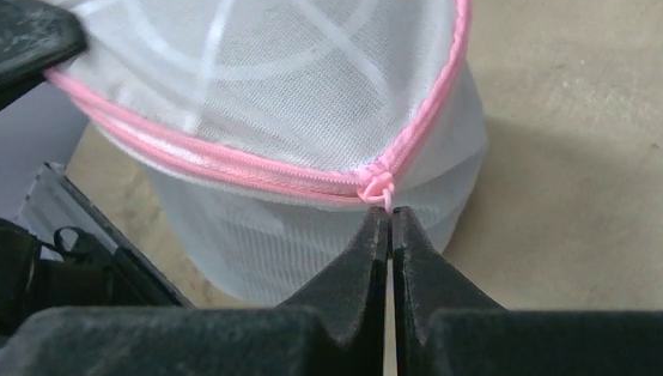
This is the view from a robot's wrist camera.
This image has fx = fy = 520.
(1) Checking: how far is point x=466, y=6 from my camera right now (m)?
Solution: 0.167 m
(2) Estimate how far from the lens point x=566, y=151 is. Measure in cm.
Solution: 26.5 cm
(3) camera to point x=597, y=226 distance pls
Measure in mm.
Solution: 244 mm
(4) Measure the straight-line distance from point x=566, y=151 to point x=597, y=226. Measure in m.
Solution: 0.045 m
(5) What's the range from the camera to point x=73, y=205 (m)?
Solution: 0.639 m
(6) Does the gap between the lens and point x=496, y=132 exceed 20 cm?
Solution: Yes
